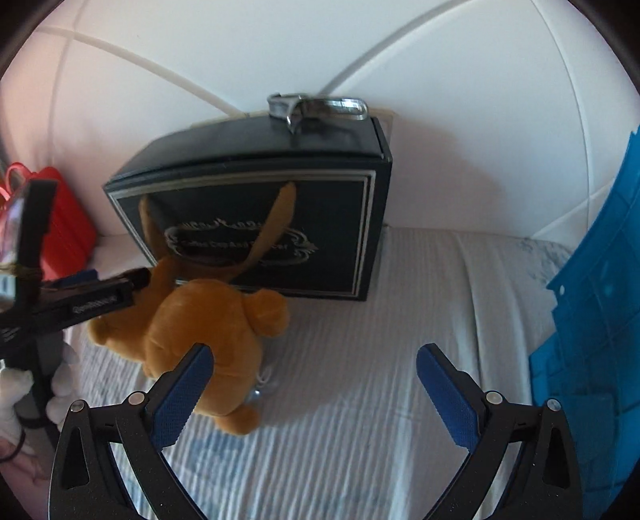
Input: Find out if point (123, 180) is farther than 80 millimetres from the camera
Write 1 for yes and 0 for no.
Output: 1
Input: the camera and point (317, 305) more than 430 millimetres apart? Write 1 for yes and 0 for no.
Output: 0
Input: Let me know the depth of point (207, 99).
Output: It's about 207 millimetres away.
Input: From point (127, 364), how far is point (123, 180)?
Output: About 210 millimetres.
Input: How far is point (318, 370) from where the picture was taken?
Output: The depth is 220 millimetres.
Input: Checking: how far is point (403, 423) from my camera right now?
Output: Around 181 millimetres.
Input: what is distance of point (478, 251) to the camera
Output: It's roughly 296 millimetres from the lens.
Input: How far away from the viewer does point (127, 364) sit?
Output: Estimated at 218 millimetres.
